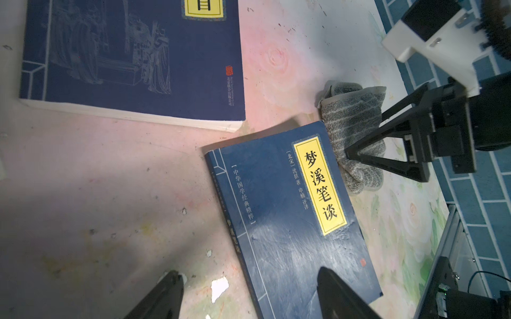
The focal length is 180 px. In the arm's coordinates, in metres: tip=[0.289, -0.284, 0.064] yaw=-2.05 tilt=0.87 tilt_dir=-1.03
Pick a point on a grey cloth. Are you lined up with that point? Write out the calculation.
Grey cloth: pixel (350, 104)
Spot straight below the gripper: (215, 255)
Offset right in the image ≈ 0.149 m
Offset up in the image ≈ 0.149 m
Image right, in the arm's axes = (cos(yaw), sin(yaw)) = (cos(-2.05), sin(-2.05)) = (-0.461, -0.887)
Image up, in the arm's axes = (-sin(yaw), cos(yaw)) = (0.887, -0.461)
Move = offset right × image right + offset up × image up = 0.149 × (-0.461, -0.887) + 0.149 × (0.887, -0.461) = (0.063, -0.201) m
Target = tip + move = (0.289, -0.284) + (0.063, -0.201) = (0.352, -0.485) m
Distance to move = √(0.063² + (-0.201)²) = 0.211 m
Lined up (within 0.02 m)? 0.211 ≥ 0.02, so no
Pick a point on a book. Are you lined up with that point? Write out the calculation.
Book: pixel (295, 230)
Spot straight below the gripper: (215, 255)
Offset right in the image ≈ 0.069 m
Offset up in the image ≈ 0.015 m
Image right, in the arm's axes = (cos(yaw), sin(yaw)) = (cos(-2.05), sin(-2.05)) = (-0.461, -0.887)
Image up, in the arm's axes = (-sin(yaw), cos(yaw)) = (0.887, -0.461)
Move = offset right × image right + offset up × image up = 0.069 × (-0.461, -0.887) + 0.015 × (0.887, -0.461) = (-0.019, -0.068) m
Target = tip + move = (0.289, -0.284) + (-0.019, -0.068) = (0.270, -0.352) m
Distance to move = √((-0.019)² + (-0.068)²) = 0.071 m
Lined up (within 0.02 m)? 0.071 ≥ 0.02, so no
